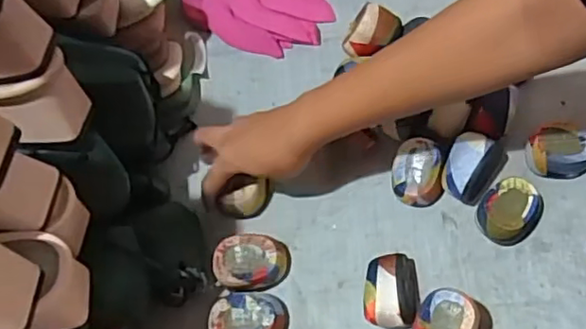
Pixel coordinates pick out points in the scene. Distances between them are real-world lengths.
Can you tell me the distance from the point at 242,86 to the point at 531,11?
35.9 centimetres

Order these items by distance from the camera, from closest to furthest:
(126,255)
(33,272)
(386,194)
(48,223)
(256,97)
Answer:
(33,272)
(48,223)
(126,255)
(386,194)
(256,97)

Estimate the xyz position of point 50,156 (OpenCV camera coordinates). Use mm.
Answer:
(-173, -6, 494)

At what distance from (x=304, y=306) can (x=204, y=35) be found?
1.023 feet

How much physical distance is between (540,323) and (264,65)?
1.254 feet

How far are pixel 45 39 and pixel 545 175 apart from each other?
42.1 centimetres

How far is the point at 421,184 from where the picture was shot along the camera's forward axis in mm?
532

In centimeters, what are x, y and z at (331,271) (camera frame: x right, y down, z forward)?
(3.9, 10.1, 57.3)

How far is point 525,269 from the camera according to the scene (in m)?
0.520

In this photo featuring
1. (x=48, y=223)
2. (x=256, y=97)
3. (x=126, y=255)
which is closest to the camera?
(x=48, y=223)

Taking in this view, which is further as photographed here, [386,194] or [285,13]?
[285,13]

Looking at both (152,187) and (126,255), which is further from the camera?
(152,187)

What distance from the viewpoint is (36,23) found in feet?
1.438

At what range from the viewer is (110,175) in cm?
52.1

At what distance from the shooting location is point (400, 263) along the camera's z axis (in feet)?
1.700

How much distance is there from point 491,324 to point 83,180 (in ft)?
1.174

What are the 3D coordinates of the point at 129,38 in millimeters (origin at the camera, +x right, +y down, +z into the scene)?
(-147, -120, 611)

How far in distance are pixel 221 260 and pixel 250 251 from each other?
2.6cm

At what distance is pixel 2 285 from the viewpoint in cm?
37.7

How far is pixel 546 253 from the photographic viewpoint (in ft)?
1.700

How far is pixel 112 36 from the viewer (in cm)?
59.3

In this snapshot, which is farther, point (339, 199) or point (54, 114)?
point (339, 199)

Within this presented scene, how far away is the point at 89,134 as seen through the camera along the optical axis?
0.503 metres
